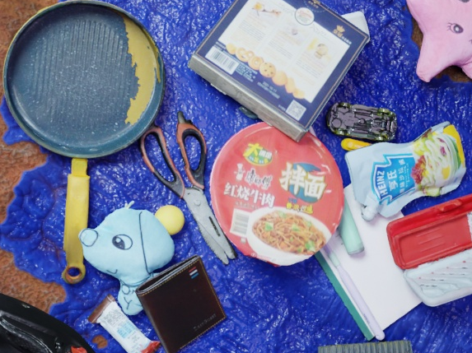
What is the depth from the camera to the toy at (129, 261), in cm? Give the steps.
Edge pixels: (83, 229), (142, 310)
Real span across the view ≈ 13.0 cm
Apparent span = √((142 − 83)² + (310 − 229)²) = 100 px
Focal length ≈ 760 px
Distance = focal length × real span / apparent span = 760 × 13.0 / 100 = 98.8 cm
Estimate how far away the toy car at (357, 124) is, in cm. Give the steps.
Edge pixels: (326, 117), (397, 127)
Real span across the view ≈ 10.4 cm
Apparent span = √((397 − 326)² + (127 − 117)²) = 72 px
Distance = focal length × real span / apparent span = 760 × 10.4 / 72 = 109.8 cm
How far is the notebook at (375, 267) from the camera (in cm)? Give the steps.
Edge pixels: (344, 188), (419, 304)
Real span across the view ≈ 20.3 cm
Apparent span = √((419 − 344)² + (304 − 188)²) = 138 px
Distance = focal length × real span / apparent span = 760 × 20.3 / 138 = 111.8 cm
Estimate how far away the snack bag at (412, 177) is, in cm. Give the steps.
Edge pixels: (350, 187), (463, 151)
Real span across the view ≈ 17.3 cm
Apparent span = √((463 − 350)² + (187 − 151)²) = 119 px
Distance = focal length × real span / apparent span = 760 × 17.3 / 119 = 110.5 cm
